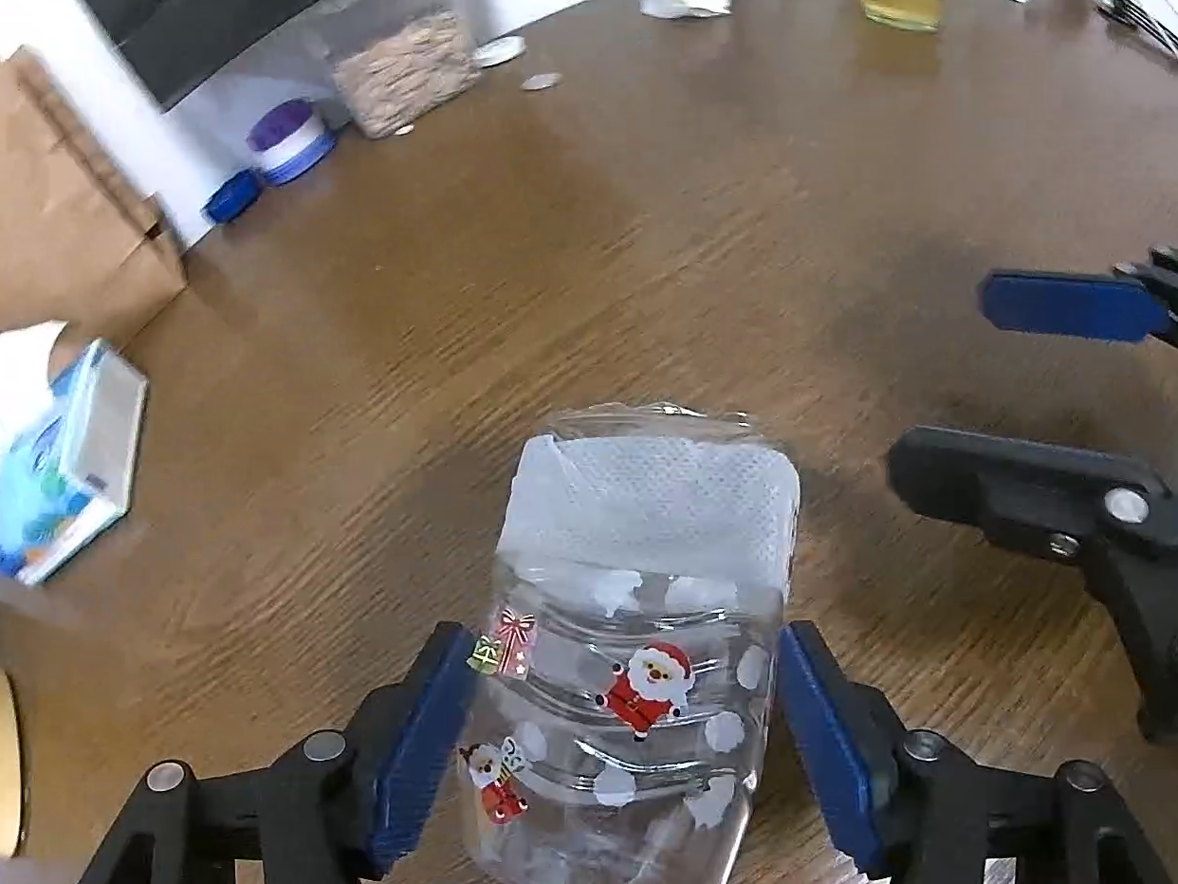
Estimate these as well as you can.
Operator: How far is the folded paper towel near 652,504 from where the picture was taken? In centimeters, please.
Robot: approximately 11.9 centimeters
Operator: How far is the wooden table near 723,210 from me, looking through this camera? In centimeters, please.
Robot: approximately 21.9 centimeters
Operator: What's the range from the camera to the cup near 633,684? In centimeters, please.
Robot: approximately 10.4 centimeters
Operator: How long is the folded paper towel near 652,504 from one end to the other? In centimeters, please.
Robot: approximately 6.1 centimeters
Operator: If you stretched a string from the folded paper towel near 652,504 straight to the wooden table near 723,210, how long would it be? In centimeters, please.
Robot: approximately 15.9 centimeters
